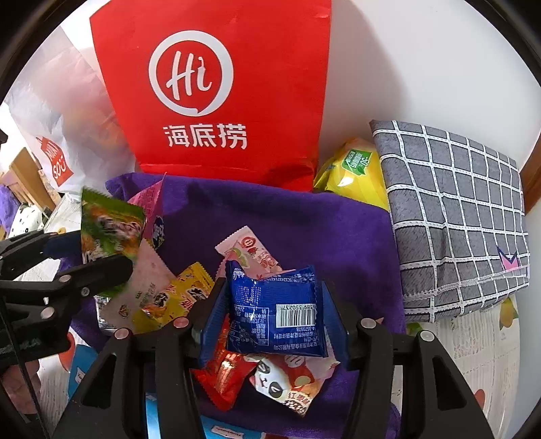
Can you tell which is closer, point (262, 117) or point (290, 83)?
point (290, 83)

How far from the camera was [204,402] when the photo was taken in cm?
10.9

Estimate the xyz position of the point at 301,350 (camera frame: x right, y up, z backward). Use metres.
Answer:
(0.014, -0.062, -0.093)

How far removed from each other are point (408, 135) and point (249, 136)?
188mm

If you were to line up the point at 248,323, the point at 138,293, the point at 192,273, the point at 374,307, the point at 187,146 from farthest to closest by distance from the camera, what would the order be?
the point at 187,146, the point at 192,273, the point at 374,307, the point at 138,293, the point at 248,323

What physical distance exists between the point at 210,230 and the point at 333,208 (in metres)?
0.129

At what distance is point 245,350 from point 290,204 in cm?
14.6

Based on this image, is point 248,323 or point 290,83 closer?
point 248,323

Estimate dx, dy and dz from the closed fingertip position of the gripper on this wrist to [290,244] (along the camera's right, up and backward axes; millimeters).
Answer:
(14, 22, -73)

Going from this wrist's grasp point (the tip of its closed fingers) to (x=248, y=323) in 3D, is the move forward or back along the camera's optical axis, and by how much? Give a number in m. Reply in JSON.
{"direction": "back", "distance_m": 0.034}

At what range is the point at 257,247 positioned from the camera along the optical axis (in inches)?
7.31

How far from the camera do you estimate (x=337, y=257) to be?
189 mm

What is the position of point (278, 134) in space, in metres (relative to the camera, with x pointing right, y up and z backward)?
(0.003, 0.082, -0.168)

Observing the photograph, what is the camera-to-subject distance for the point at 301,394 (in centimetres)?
10.3

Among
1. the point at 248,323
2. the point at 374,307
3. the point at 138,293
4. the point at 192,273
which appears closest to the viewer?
the point at 248,323

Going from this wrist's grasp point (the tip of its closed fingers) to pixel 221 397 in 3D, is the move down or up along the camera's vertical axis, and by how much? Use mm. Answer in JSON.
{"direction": "down", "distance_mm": 78}

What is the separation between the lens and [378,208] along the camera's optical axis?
192 millimetres

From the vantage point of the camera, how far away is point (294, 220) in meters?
0.210

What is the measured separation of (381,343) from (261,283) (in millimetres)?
64

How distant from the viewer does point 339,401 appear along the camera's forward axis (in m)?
0.111

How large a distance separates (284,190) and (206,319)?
0.507 ft

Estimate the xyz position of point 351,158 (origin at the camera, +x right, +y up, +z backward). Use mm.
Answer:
(85, 80, -214)

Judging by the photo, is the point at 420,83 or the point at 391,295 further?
the point at 420,83

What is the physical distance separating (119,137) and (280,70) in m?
0.236

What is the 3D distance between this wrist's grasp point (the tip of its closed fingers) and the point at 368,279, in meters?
0.089

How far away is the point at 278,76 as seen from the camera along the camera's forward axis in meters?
0.124

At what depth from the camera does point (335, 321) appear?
8.3 centimetres
